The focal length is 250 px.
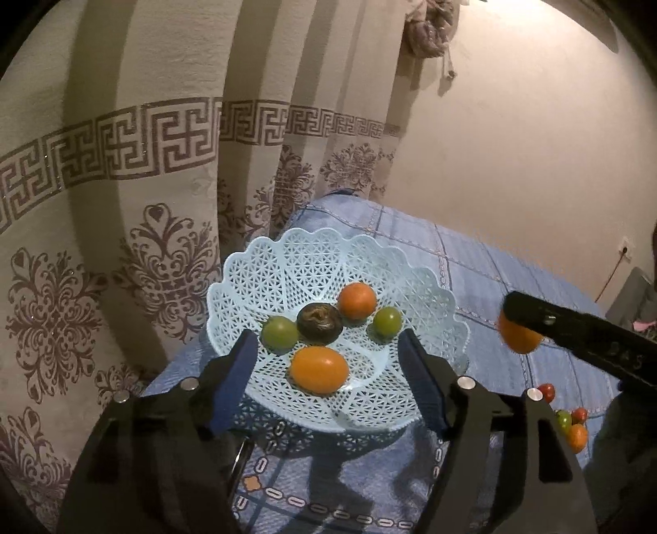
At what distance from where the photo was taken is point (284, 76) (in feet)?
0.67

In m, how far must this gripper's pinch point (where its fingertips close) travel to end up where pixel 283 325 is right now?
0.08

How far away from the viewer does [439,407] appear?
0.212 feet

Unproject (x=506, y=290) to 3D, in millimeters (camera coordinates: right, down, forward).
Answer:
(316, 36, 360)

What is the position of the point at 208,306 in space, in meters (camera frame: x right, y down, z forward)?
(-0.084, 0.026, 0.166)

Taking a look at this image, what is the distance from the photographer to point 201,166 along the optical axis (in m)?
0.15

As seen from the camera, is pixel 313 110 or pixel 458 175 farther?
pixel 458 175

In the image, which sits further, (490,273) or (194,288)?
(490,273)

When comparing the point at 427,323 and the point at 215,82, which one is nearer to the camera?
the point at 215,82

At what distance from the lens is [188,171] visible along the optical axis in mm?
146

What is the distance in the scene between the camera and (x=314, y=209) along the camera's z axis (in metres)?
0.42

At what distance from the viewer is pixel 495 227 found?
3.285 ft

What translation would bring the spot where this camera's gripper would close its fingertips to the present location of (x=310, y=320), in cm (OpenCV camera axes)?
(-1.4, 0.9, 8.5)

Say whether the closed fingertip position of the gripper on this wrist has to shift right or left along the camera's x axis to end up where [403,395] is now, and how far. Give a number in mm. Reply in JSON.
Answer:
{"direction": "right", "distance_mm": 59}

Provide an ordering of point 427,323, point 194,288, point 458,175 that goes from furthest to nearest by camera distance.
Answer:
1. point 458,175
2. point 427,323
3. point 194,288

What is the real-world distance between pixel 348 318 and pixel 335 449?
0.416 feet

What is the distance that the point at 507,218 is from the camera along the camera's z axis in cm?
95.8

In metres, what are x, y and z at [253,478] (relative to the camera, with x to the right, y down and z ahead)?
(-0.048, 0.139, 0.121)

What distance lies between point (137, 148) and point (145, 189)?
0.03 meters

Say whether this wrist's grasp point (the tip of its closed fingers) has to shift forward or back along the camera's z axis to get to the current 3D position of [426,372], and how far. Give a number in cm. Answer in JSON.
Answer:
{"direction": "back", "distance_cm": 5.2}

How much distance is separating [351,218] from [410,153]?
2.605ft

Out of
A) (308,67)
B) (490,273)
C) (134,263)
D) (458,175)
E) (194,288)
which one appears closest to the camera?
(134,263)

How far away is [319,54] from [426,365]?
0.43 metres

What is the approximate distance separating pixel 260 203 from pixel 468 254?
38.9 cm

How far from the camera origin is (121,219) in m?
0.14

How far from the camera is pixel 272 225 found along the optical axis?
447mm

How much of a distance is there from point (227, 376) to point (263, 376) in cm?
10.3
